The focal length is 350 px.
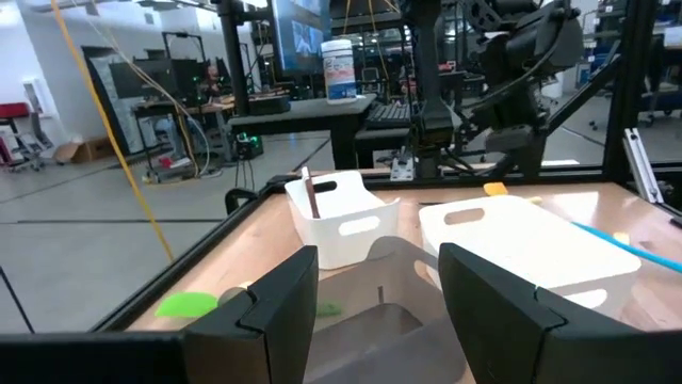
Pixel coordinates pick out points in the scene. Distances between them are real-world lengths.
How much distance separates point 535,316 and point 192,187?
441.9 centimetres

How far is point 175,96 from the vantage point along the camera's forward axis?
4.148 meters

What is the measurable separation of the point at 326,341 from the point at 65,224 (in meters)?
4.020

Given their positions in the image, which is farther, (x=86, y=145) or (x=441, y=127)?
(x=86, y=145)

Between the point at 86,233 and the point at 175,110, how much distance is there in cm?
190.6

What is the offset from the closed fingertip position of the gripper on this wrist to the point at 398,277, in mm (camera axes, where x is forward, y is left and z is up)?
(268, -49, -71)

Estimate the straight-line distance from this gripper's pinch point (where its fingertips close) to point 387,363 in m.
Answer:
0.168

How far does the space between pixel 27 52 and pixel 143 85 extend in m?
2.255

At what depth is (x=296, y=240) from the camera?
1.893 feet

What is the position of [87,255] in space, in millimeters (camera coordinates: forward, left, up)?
(2612, 1958, -460)

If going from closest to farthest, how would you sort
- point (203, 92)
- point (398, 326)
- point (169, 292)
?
1. point (398, 326)
2. point (169, 292)
3. point (203, 92)

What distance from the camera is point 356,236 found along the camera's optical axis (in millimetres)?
468

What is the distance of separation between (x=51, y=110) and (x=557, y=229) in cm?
662.0

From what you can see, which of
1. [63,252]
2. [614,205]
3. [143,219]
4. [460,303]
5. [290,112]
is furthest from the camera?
[143,219]

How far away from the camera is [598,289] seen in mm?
279

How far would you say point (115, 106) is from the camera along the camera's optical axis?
4.254m

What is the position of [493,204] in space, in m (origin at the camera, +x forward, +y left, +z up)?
(0.439, -0.192, -0.011)

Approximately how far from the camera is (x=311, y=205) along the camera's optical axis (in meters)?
0.575

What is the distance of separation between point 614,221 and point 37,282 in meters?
3.110

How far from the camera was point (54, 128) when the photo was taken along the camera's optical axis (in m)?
5.117

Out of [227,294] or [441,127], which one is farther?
[441,127]

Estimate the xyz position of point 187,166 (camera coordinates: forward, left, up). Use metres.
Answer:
(4.634, 2.113, 0.382)

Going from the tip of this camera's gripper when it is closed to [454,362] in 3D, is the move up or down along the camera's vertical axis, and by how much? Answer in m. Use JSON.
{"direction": "down", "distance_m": 0.115}

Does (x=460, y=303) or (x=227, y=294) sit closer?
(x=460, y=303)

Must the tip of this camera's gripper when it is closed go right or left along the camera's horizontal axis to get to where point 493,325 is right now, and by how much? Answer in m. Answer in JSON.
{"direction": "right", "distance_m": 0.022}

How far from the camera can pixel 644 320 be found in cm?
33.2

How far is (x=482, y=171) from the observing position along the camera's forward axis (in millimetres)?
735
